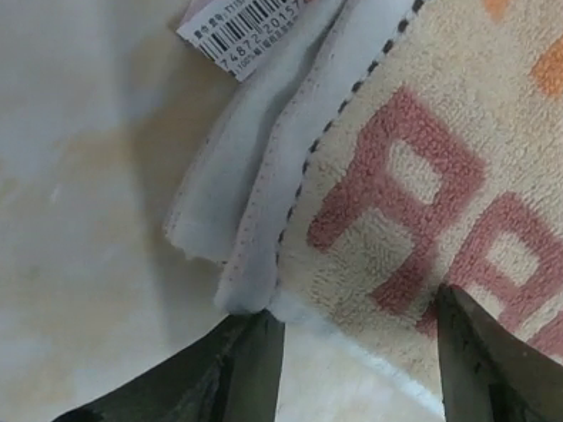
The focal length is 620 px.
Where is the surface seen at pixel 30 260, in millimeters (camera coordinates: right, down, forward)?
(-50, 10, 132)

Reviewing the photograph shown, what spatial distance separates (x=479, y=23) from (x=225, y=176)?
0.207 feet

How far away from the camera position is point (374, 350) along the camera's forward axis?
0.503 ft

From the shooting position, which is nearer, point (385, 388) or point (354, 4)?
point (354, 4)

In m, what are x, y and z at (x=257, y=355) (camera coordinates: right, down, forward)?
(-0.004, 0.025, 0.109)

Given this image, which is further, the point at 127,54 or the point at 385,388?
the point at 385,388

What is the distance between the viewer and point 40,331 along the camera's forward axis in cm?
13.8

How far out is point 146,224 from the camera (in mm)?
136

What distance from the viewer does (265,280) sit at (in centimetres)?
13.7

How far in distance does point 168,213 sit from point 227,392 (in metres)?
0.058

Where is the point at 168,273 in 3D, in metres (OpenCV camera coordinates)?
(-0.025, 0.014, 0.142)

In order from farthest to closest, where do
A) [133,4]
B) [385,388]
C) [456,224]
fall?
[385,388]
[456,224]
[133,4]

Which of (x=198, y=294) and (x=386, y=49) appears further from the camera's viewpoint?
(x=198, y=294)

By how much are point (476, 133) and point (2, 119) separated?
9.7 cm

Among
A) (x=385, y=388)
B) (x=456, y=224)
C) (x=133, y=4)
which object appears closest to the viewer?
(x=133, y=4)

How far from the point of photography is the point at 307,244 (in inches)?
5.38

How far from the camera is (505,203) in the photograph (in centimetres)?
14.6

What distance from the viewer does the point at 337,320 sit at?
0.146 meters

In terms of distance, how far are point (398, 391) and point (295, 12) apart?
11.2 centimetres

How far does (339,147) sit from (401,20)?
0.029 m

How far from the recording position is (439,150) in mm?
136

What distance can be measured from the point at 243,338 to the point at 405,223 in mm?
52

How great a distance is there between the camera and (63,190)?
12.9 centimetres
